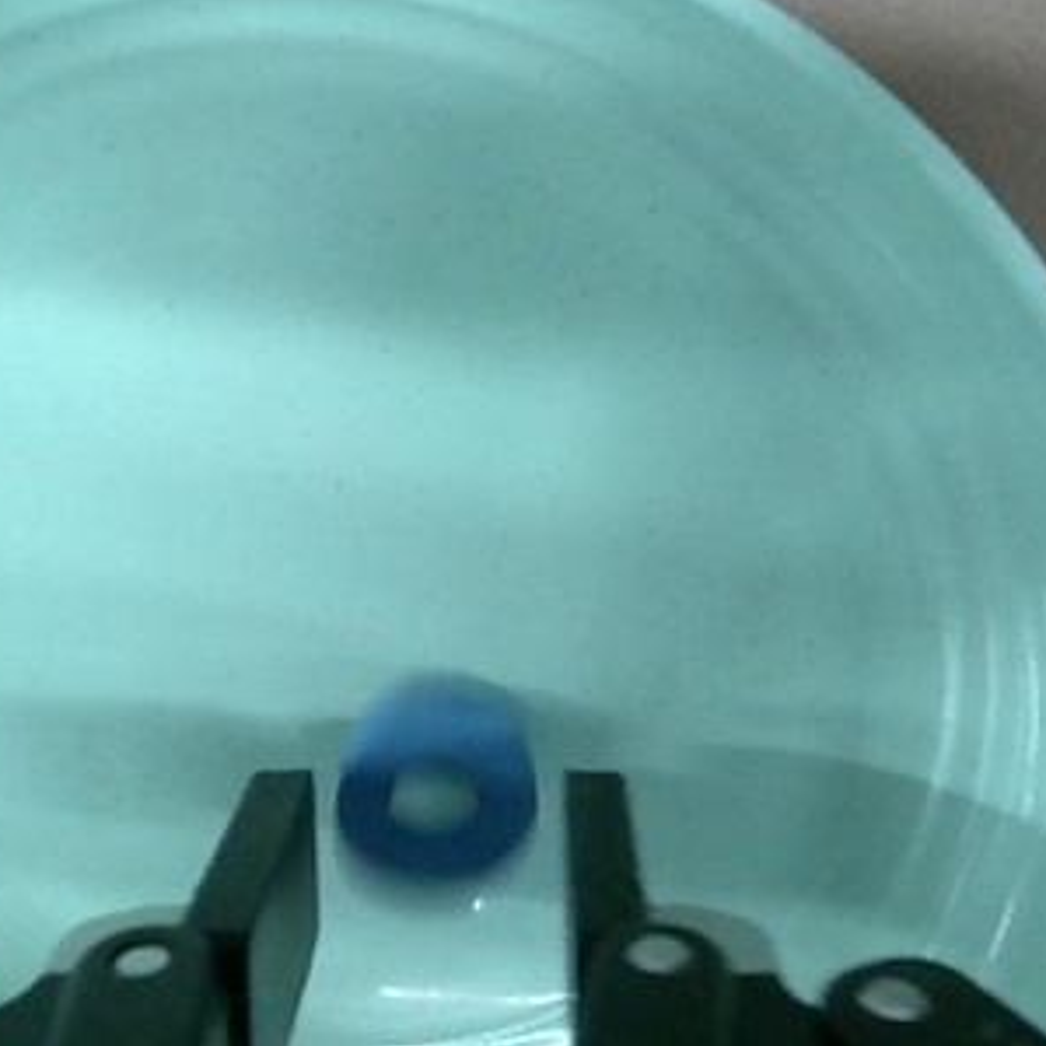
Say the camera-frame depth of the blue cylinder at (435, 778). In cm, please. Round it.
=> Close to 16 centimetres.
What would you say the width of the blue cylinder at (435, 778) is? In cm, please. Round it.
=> I'd put it at 2 centimetres.
